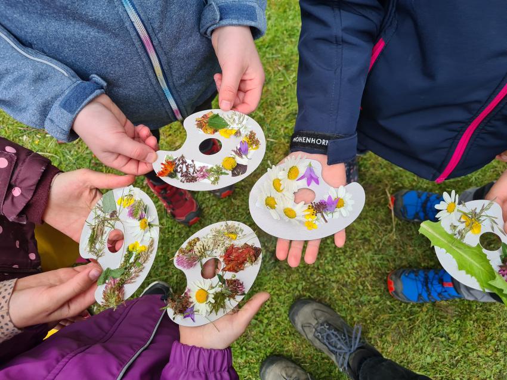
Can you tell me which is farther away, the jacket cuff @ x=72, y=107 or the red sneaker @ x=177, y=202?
the red sneaker

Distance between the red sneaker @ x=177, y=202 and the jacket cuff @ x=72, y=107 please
34 cm

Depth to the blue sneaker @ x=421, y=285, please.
83 cm

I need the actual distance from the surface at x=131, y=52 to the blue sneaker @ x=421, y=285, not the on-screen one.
67 cm

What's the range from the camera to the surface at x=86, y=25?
53 cm

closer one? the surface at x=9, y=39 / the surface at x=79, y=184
the surface at x=9, y=39

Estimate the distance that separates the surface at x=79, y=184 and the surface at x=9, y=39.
21 cm

